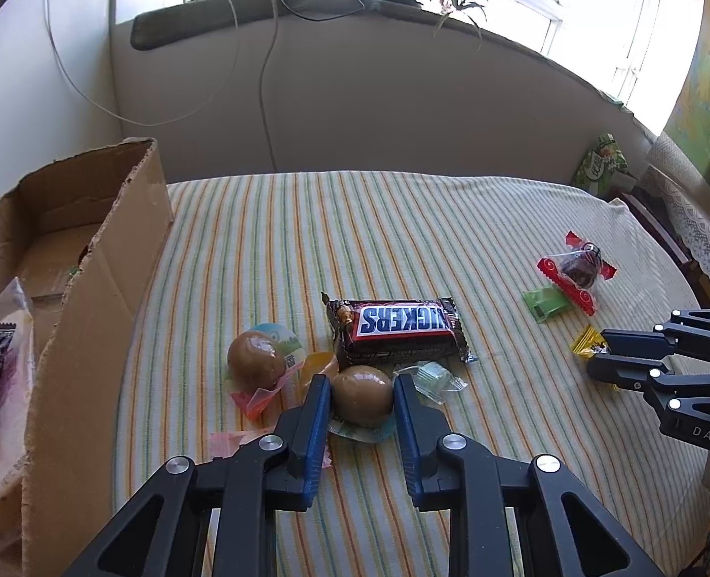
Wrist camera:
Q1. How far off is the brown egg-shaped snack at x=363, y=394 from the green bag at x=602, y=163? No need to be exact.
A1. About 97 cm

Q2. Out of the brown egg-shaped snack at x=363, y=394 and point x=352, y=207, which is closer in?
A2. The brown egg-shaped snack at x=363, y=394

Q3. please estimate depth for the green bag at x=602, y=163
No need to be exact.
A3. About 63 cm

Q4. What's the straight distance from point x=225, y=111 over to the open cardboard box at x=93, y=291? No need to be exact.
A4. About 50 cm

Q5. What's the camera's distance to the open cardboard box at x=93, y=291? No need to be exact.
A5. About 9 cm

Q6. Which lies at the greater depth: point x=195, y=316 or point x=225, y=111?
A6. Point x=225, y=111

